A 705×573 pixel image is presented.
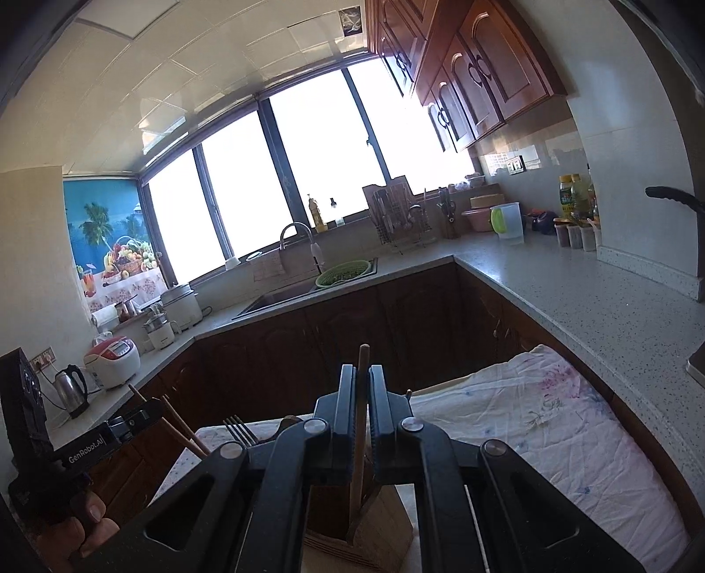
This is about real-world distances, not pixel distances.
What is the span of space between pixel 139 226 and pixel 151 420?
244.3 cm

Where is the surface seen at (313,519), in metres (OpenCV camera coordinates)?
(-0.037, 0.179, 0.170)

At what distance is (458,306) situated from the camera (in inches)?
46.25

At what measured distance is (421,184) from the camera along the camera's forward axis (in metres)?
1.691

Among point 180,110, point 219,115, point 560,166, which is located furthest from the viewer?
point 219,115

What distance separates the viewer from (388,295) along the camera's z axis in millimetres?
1192

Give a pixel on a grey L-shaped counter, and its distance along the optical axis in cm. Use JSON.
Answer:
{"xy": [573, 304], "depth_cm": 41.2}

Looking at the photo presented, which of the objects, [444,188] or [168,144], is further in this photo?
[168,144]

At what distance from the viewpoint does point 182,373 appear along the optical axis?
1179 millimetres

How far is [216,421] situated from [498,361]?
1.448 m

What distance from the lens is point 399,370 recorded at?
1.311 m

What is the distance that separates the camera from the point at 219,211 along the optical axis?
1.869m

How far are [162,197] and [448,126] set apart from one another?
7.616ft

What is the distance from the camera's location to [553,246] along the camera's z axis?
2.502ft

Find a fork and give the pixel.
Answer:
[240, 430]

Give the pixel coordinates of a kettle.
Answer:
(71, 390)

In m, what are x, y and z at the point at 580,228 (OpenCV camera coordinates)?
(0.682, -0.228, 0.601)

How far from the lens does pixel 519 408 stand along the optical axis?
1.063ft

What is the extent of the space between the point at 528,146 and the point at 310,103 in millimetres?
1498

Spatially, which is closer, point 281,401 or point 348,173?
point 281,401
